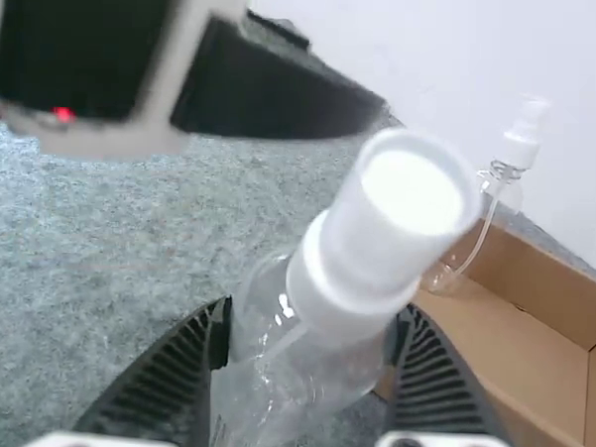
What is the depth value of the spot at column 15, row 53 (metres)? Number only.

0.067

What's the camera depth reading for the spot at column 69, row 183 (metres)? Number only.

0.304

Distance of the spot at column 69, row 183 relative to the spot at column 15, row 53 (metres)? Number only.

0.262

The spot at column 466, row 82 vs the spot at column 168, row 343: is the first one farther from the camera?

Yes

distance from camera to the spot at column 25, row 246 (metres)? Number only.

0.258

Where along the depth axis is the spot at column 409, row 58, counting from the camera (metres)? Number only.

0.552

